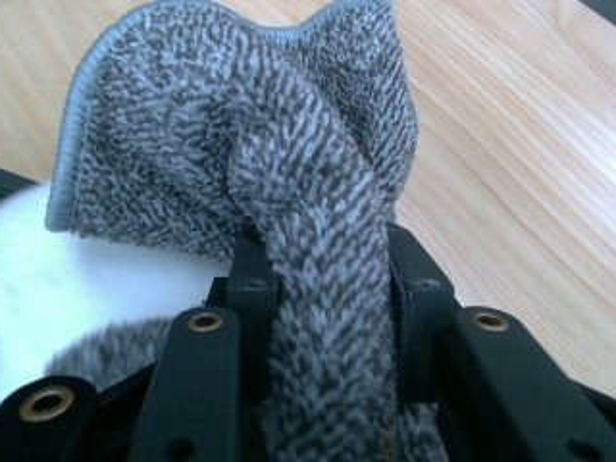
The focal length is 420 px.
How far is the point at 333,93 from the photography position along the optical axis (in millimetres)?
92

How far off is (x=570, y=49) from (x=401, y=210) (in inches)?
5.76

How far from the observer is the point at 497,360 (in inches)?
2.47

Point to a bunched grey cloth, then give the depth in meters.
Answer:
(266, 145), 0.078 meters

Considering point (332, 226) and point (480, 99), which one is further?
point (480, 99)

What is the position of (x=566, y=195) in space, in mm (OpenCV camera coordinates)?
(135, -19, 224)

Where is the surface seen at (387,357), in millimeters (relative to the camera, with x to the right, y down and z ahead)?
(14, 22, 75)

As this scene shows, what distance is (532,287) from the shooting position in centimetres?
21.0

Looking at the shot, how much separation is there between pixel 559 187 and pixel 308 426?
21.1 cm

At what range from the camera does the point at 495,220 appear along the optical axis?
8.69 inches

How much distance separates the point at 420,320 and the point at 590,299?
0.18 m

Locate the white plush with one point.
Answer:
[25, 280]

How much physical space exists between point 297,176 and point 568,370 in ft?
0.61

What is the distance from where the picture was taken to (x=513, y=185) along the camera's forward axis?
0.23 meters

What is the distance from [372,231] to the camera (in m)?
0.08

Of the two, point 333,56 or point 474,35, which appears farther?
point 474,35

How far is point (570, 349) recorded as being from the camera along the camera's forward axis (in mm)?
201

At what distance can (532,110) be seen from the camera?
0.789ft
